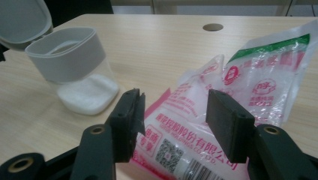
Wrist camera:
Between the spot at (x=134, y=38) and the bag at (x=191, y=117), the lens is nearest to the bag at (x=191, y=117).
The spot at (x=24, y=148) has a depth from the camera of 0.215m.
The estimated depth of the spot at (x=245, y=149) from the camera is 0.072m.
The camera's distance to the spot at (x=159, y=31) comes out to 0.433m.
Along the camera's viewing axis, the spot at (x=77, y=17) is 0.636m out.
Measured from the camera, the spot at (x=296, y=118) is 0.192m away.
